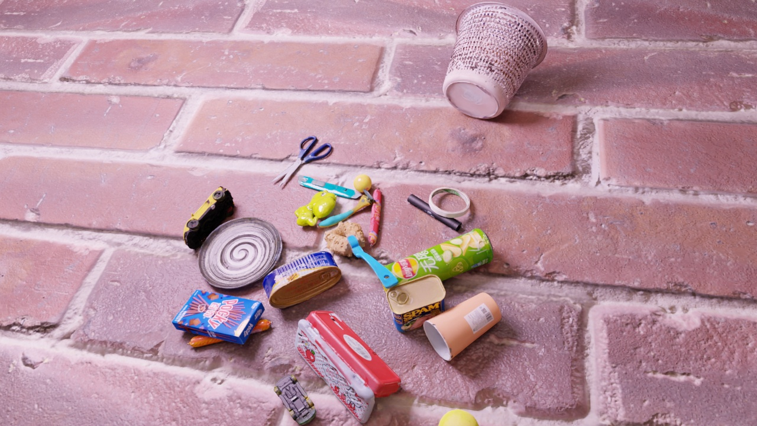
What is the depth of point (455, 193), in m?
1.132
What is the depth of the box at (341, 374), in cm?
94.1
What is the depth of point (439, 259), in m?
0.995
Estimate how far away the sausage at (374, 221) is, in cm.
115.1
